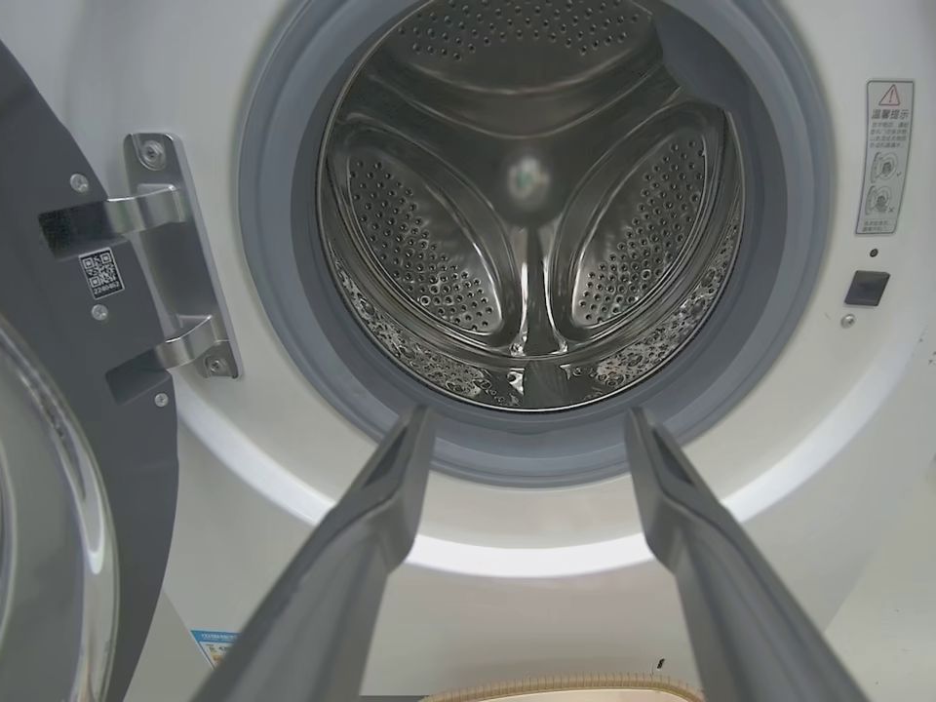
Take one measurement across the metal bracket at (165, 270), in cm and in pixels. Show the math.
Actual size ~ 12.2 cm
Endpoints: (130, 134), (189, 363)
Apparent size = sqrt((189 - 130)**2 + (363 - 134)**2) = 236 px
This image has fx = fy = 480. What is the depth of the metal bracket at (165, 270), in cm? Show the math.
Distance = focal length * actual size / apparent size = 480 * 12.2 / 236 = 24.8 cm
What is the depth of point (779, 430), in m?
0.32
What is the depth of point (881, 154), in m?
0.23
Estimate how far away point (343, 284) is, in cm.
31.8
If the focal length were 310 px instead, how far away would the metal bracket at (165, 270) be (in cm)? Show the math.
Distance = focal length * actual size / apparent size = 310 * 12.2 / 236 = 16.0 cm
